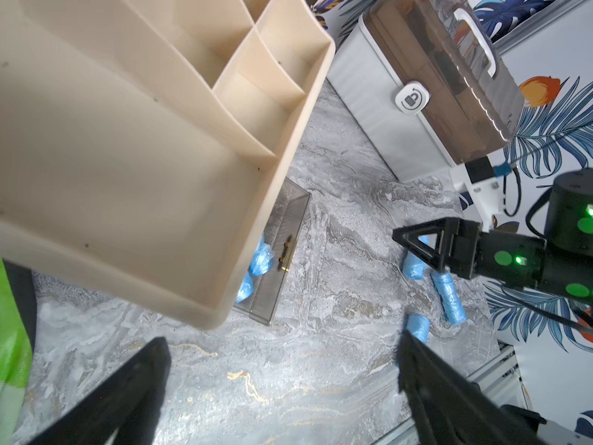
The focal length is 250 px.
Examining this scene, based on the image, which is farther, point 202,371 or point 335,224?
point 335,224

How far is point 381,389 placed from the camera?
47.4cm

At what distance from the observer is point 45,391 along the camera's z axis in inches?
10.00

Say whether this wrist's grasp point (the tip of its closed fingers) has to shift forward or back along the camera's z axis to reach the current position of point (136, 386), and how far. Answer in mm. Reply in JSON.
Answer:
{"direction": "back", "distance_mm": 20}

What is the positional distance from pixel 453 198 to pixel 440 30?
1.456 feet

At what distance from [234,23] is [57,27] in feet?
0.303

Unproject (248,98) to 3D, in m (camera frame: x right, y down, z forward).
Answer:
(-0.034, -0.081, 0.168)

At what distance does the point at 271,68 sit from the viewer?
0.160 meters

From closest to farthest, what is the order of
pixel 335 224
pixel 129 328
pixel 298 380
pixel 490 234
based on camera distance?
pixel 129 328 → pixel 490 234 → pixel 298 380 → pixel 335 224

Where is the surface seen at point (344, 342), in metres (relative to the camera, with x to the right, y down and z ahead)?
(0.082, 0.195, 0.449)

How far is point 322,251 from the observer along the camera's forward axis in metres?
0.458

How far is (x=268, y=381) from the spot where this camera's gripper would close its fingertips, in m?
0.325

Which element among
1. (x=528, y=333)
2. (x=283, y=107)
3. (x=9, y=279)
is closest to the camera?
(x=283, y=107)

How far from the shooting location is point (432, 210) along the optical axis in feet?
2.147

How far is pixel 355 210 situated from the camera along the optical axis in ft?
1.695

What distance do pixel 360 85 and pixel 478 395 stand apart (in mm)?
534

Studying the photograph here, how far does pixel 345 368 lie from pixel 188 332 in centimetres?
27.2

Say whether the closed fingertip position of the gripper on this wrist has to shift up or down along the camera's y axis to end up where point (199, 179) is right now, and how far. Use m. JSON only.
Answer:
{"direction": "up", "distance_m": 0.070}

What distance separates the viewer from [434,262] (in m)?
0.349

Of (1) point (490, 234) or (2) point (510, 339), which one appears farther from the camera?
(2) point (510, 339)

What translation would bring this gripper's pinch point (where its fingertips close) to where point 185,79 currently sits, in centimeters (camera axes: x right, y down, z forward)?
(-5.2, -11.4, 2.2)

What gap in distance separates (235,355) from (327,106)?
1.555ft

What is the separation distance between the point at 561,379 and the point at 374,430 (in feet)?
1.807

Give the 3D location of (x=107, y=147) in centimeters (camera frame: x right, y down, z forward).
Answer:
(-9.8, -3.7, 12.3)

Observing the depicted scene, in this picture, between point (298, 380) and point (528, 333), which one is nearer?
point (298, 380)

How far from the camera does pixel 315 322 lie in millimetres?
428

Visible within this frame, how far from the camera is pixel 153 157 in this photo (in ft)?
0.440
